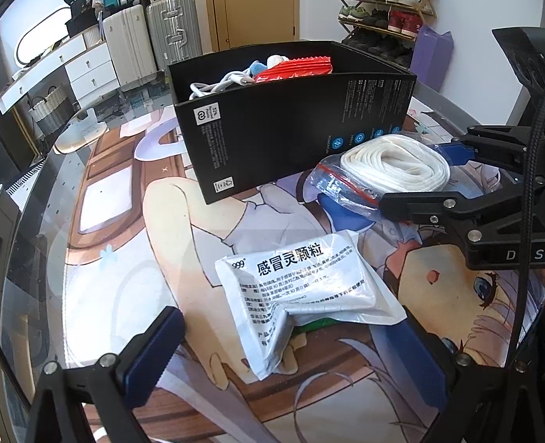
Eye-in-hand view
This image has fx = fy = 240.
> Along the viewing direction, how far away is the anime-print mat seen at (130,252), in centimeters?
14.0 centimeters
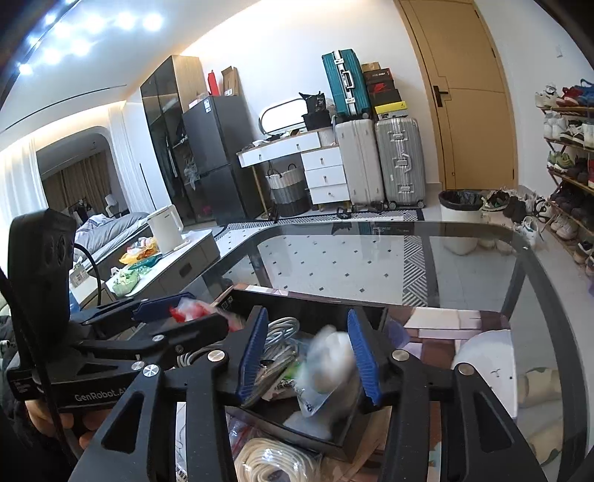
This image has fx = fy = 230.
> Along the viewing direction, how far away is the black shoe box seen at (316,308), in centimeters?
21.1 centimeters
